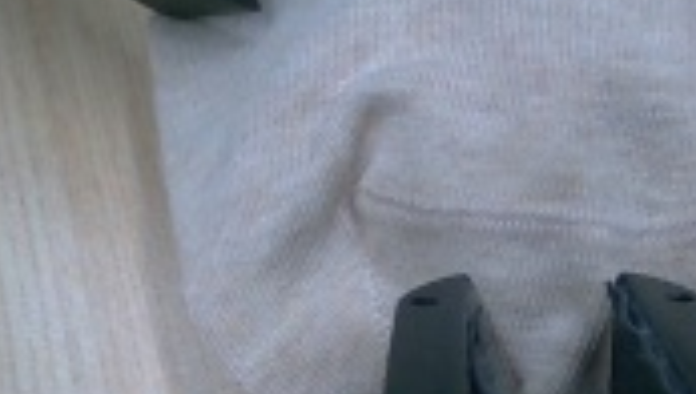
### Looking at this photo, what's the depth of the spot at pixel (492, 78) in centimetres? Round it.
10

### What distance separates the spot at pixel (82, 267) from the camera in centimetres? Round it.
14

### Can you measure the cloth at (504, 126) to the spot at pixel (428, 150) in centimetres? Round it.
1

